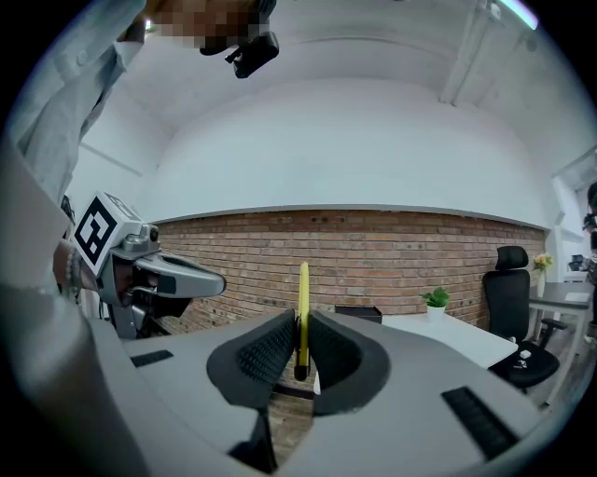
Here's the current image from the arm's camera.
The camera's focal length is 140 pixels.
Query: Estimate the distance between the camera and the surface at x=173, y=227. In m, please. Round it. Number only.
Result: 1.37
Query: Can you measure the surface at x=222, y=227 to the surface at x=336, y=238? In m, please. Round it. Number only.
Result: 0.98
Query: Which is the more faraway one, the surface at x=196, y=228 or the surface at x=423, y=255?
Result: surface at x=196, y=228
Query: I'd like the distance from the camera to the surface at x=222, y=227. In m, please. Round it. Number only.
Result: 1.17
